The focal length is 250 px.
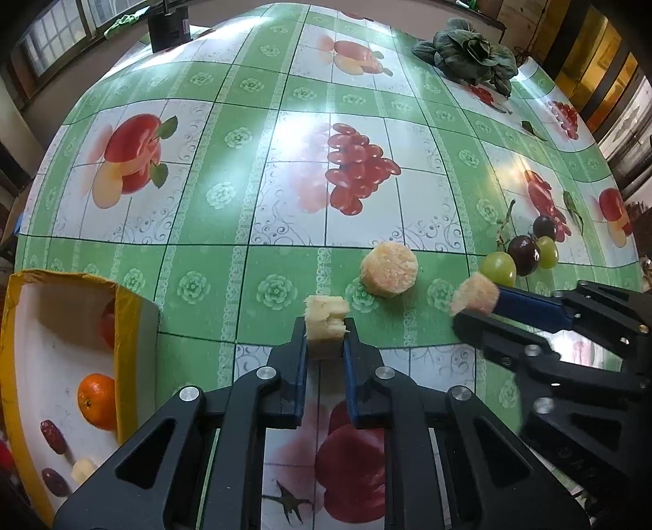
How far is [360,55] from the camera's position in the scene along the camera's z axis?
0.236 m

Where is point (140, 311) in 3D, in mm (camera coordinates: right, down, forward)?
(-97, 24, 107)

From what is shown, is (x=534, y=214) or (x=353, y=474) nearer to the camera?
(x=353, y=474)

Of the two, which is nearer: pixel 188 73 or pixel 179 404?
pixel 179 404

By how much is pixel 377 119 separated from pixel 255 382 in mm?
221

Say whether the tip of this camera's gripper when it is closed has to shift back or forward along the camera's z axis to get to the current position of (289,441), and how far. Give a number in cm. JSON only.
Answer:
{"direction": "back", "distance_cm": 2.3}

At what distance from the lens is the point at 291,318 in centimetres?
13.2

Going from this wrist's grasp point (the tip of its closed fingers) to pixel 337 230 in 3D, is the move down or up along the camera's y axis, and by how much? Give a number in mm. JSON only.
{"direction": "up", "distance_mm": 57}

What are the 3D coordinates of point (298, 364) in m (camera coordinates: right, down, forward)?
(-0.009, 0.035, 0.085)

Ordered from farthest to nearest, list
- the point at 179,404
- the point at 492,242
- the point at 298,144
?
the point at 298,144, the point at 492,242, the point at 179,404

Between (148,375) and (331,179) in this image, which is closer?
(148,375)

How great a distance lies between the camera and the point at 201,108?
0.556 feet

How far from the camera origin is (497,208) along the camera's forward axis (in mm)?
168

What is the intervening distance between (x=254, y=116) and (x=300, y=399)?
21.1 centimetres

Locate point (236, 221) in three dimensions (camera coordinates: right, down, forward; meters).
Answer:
(-0.055, -0.029, 0.152)

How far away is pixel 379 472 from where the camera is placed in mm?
102

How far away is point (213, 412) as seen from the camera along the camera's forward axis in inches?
2.50

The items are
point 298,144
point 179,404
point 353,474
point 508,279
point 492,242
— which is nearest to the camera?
point 179,404

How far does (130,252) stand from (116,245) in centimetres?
1.7

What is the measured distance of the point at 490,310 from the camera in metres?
0.117

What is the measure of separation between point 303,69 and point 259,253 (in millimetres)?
213

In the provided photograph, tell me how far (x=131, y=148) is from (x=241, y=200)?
12.0 centimetres

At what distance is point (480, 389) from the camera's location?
0.119m

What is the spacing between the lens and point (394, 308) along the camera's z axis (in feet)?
0.446

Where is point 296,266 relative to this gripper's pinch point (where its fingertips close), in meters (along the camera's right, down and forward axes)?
(-0.015, -0.035, 0.013)

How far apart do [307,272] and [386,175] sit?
9.2 cm

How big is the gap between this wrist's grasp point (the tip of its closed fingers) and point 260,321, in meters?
0.034
